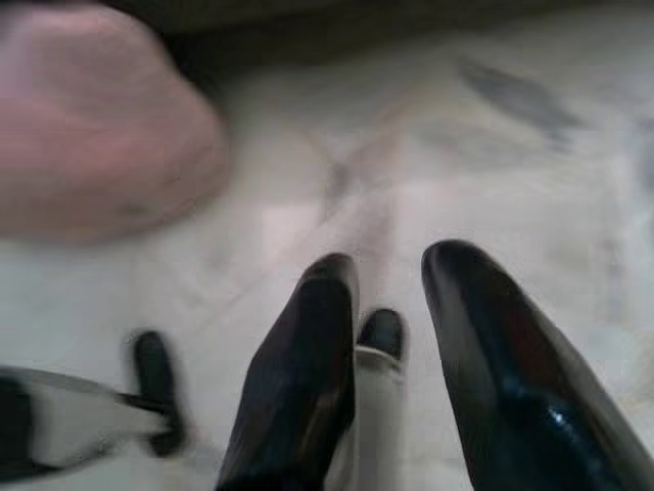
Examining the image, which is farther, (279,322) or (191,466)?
(191,466)

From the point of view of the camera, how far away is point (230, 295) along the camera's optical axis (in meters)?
0.655

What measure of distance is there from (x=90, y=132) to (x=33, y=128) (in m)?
0.050

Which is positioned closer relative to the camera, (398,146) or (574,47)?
(398,146)

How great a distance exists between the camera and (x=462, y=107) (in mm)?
770

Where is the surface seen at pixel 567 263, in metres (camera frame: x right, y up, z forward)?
(0.366, -0.038, 0.612)

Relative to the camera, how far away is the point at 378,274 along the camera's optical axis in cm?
62.7

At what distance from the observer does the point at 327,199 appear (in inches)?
26.92

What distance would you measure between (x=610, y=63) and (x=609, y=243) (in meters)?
0.427

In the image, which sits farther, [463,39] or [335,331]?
[463,39]

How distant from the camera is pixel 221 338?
0.648m

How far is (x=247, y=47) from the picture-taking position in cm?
82.4

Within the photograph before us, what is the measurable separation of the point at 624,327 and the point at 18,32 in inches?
31.72

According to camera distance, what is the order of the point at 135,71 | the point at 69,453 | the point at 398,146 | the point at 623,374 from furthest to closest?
the point at 398,146 > the point at 623,374 > the point at 135,71 > the point at 69,453

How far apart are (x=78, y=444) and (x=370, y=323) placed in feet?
1.260

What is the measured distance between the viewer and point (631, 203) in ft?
2.052

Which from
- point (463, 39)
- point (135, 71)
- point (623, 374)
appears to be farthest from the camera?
point (463, 39)

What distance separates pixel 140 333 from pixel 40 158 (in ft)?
1.085

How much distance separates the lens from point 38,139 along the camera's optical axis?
0.417 metres

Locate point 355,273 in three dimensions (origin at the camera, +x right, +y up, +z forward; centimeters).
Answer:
(0.7, -0.9, 10.0)

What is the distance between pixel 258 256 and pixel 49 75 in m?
0.368

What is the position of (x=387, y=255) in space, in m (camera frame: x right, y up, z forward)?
(0.096, -0.026, 0.632)

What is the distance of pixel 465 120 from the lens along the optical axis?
75.7 centimetres
